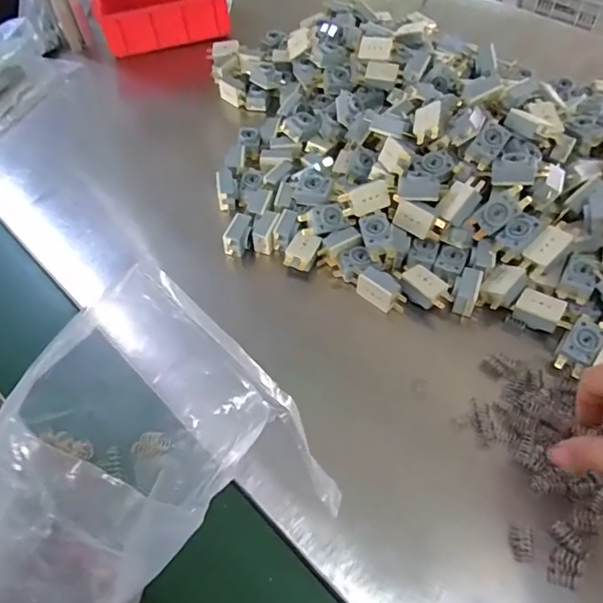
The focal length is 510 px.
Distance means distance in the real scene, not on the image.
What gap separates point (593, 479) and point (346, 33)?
1.964 ft

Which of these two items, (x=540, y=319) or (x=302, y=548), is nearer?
(x=302, y=548)

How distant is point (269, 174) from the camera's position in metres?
0.572

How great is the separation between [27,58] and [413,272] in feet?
2.271

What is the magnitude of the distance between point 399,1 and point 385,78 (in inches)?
15.96

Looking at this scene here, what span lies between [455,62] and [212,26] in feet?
1.288

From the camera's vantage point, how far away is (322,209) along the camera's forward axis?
0.512 m

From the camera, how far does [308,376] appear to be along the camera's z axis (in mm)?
596

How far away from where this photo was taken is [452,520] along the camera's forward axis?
49.4 cm

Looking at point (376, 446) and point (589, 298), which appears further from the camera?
point (376, 446)

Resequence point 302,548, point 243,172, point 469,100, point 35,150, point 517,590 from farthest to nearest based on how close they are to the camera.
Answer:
point 35,150 > point 243,172 > point 469,100 > point 517,590 > point 302,548

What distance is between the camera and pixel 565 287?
1.481 ft

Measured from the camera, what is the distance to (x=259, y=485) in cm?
38.7

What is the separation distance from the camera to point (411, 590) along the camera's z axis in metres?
0.499

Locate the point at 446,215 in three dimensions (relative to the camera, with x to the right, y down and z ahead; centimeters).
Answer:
(13.9, -8.2, 48.8)

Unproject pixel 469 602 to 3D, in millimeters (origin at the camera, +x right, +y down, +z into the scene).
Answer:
(154, 276, 462)

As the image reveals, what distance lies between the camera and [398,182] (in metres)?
0.504

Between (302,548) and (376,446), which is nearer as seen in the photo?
(302,548)

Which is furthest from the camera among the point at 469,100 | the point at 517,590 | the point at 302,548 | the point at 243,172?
the point at 243,172

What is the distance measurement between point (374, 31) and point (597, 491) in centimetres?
59.7

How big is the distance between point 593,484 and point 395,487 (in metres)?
0.210

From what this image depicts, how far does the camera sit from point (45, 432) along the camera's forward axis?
0.314m

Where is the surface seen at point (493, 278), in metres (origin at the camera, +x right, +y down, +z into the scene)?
(0.179, -0.022, 0.474)
